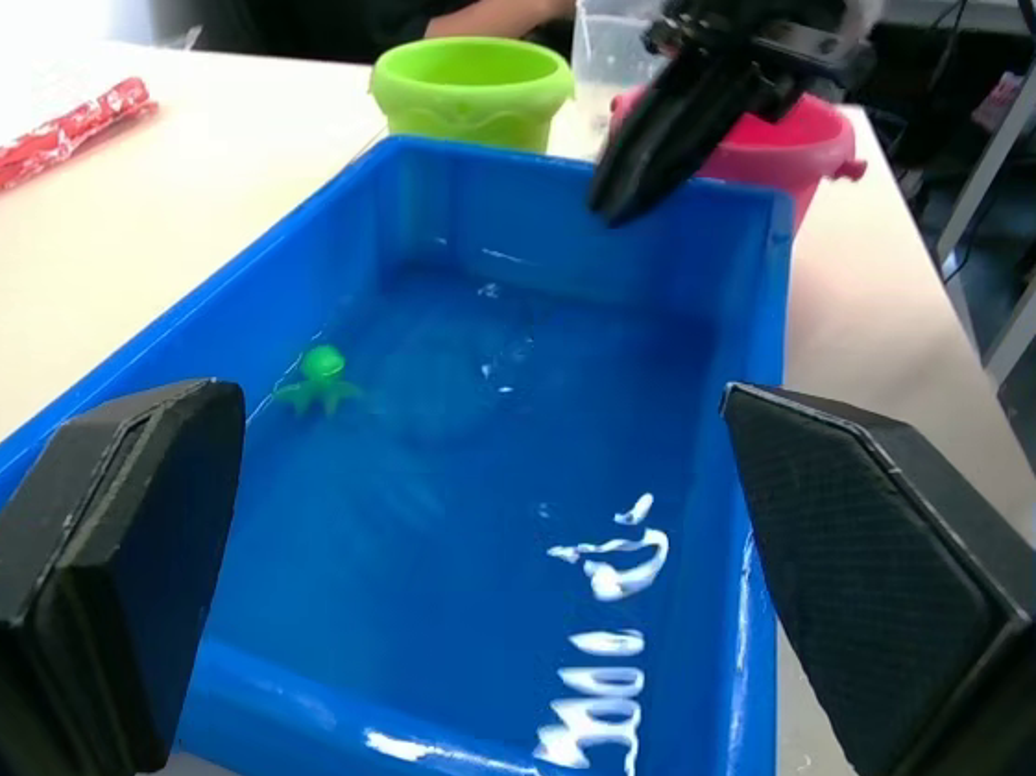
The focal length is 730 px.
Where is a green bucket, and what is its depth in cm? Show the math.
Position in the image: (488, 91)
Opposite edges: (374, 76), (564, 101)
Span in pixels = √((564 − 374)² + (101 − 76)²) = 192 px
Actual span ≈ 10.3 cm
Depth = focal length × actual span / span in pixels = 730 × 10.3 / 192 = 39.2 cm
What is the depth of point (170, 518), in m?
0.07
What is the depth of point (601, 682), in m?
0.21
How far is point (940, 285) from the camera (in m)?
0.41
